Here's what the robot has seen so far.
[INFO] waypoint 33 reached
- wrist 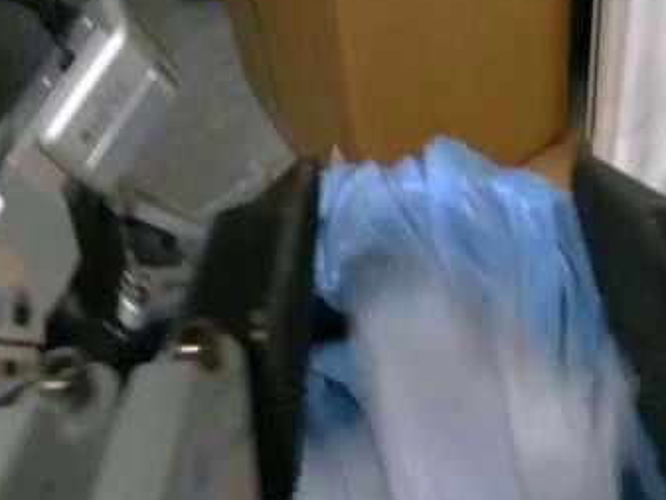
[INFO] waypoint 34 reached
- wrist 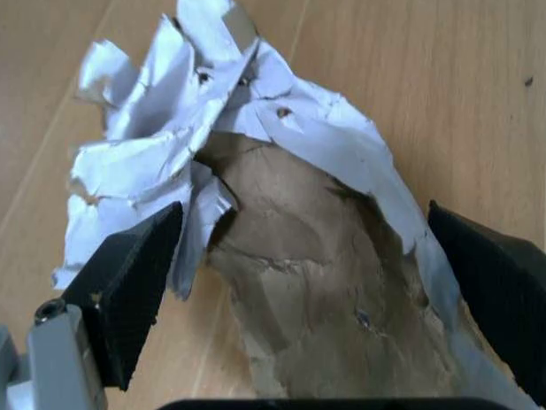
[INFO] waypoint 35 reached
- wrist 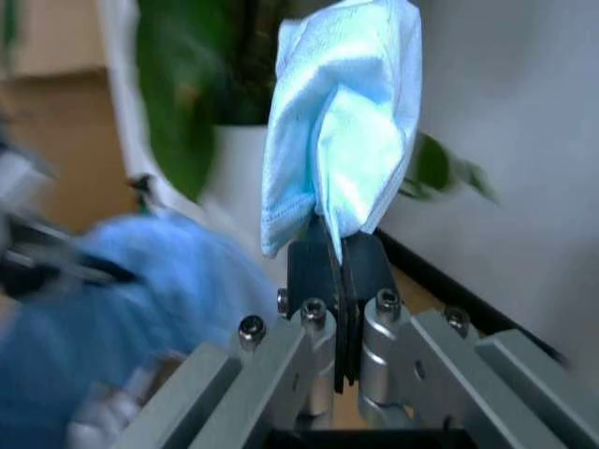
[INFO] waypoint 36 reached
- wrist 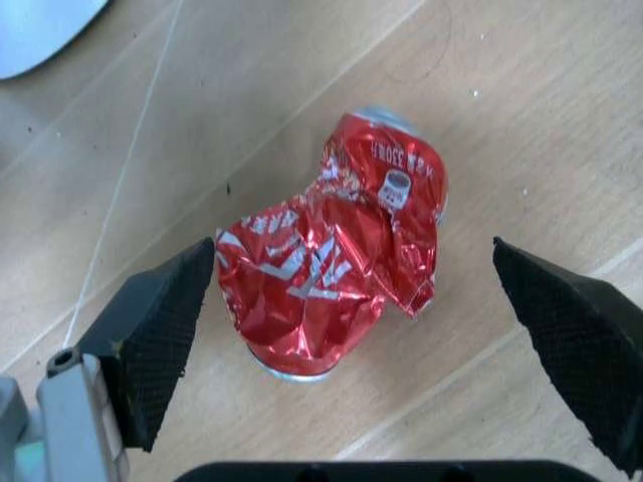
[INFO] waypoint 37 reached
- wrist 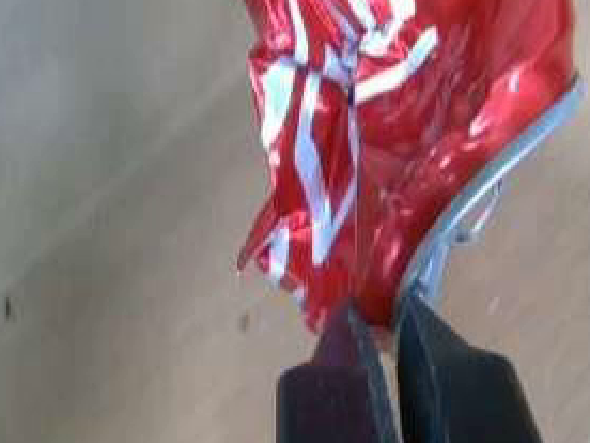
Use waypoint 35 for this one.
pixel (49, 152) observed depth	89.6 centimetres.
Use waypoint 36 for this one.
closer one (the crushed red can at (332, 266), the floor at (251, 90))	The crushed red can.
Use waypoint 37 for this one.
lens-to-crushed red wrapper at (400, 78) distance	13.5 centimetres.
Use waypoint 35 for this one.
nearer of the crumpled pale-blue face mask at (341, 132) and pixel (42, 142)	The crumpled pale-blue face mask at (341, 132).
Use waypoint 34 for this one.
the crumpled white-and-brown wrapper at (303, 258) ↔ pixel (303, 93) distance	5.8 centimetres.
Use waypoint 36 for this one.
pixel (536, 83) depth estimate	16.3 centimetres.
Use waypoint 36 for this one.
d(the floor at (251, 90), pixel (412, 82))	10.8 centimetres.
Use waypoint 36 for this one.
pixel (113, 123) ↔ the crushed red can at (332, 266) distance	23.8 centimetres.
